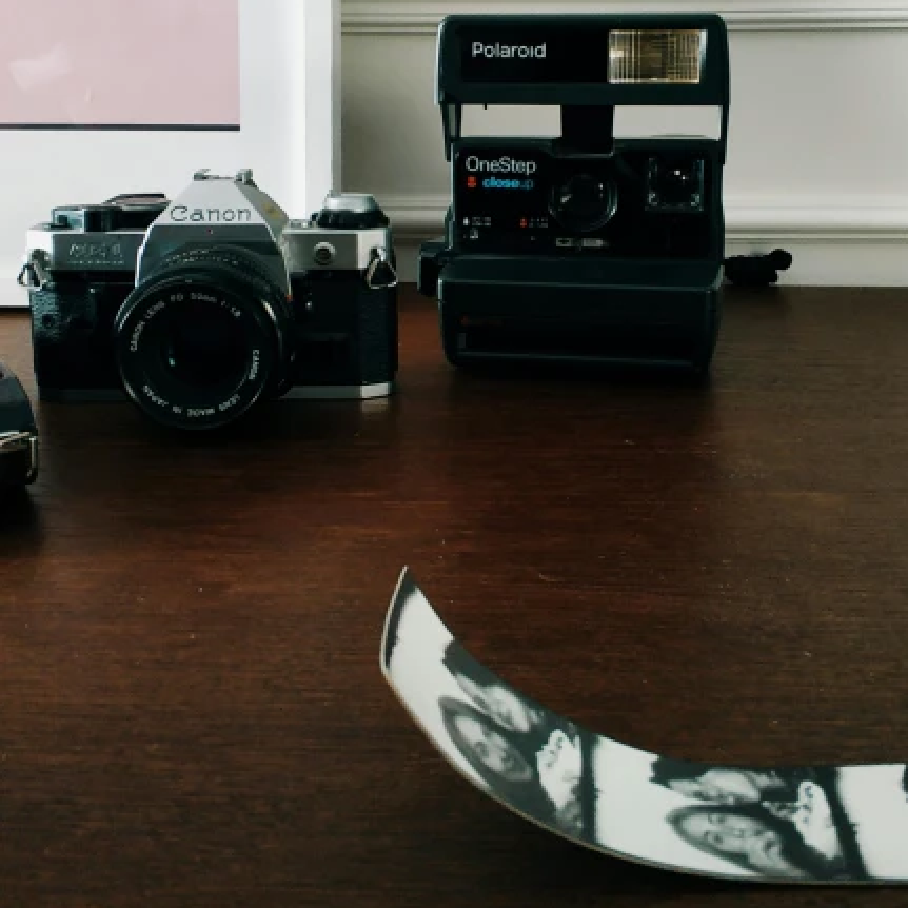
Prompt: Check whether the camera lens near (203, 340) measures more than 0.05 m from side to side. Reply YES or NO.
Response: YES.

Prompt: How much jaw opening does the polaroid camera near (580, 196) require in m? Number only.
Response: 0.107

